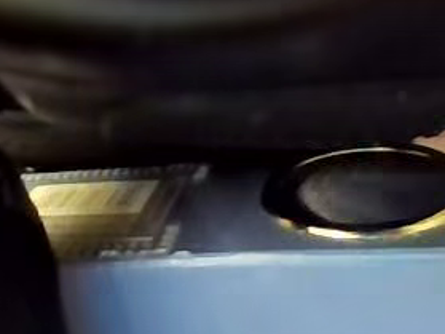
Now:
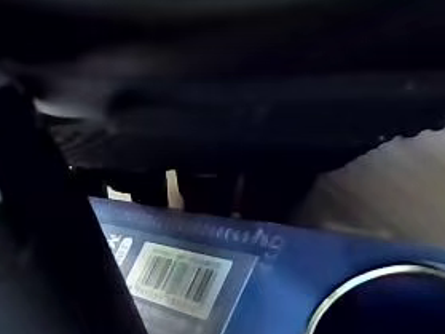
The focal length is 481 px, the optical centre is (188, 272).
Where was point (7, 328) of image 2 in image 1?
moved
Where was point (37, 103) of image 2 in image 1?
on the gripper
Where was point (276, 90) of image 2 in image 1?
on the gripper
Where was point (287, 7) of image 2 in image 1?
on the gripper
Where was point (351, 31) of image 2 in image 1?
on the gripper
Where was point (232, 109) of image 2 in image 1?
on the gripper
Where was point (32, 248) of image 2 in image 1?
on the gripper
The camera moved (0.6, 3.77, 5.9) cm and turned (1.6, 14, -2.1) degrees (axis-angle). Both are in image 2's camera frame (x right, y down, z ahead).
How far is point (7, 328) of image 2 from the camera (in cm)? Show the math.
Same point in image 1: it moved, so can't triangulate
Estimated depth ≈ 4.9 cm
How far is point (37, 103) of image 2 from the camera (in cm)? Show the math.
Same point in image 1: it moves with the camera, so can't triangulate
Estimated depth ≈ 5.8 cm
